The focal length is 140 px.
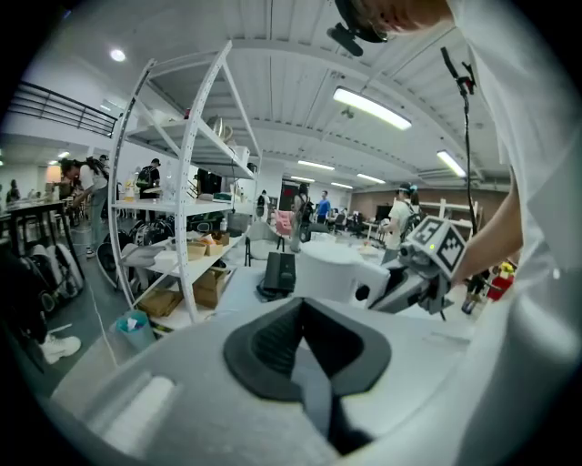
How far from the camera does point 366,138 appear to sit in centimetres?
260.7

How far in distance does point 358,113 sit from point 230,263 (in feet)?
10.382

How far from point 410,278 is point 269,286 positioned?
41.5cm

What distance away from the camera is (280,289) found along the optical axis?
466mm

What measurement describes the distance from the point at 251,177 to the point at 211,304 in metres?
1.624

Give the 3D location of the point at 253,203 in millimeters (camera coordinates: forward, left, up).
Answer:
(2199, 750, 461)

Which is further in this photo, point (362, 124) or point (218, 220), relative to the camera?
point (362, 124)

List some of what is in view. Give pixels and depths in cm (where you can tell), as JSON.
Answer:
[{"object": "kettle", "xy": [332, 274]}, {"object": "white shelf rack", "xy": [186, 207], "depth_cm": 53.4}]

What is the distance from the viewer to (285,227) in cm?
362.2

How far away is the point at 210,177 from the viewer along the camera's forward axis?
202.5cm

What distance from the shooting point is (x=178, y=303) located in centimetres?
92.0

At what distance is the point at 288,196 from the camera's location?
17.650ft

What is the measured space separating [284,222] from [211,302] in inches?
114.64

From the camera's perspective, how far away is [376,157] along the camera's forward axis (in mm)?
3000

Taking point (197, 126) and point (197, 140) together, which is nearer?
point (197, 126)

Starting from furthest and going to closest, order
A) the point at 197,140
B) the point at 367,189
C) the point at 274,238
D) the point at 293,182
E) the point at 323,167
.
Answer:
the point at 293,182 → the point at 367,189 → the point at 323,167 → the point at 274,238 → the point at 197,140

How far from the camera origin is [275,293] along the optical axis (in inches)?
18.04

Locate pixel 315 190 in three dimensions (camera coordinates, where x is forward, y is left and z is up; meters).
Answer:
(4.995, -0.624, 1.510)
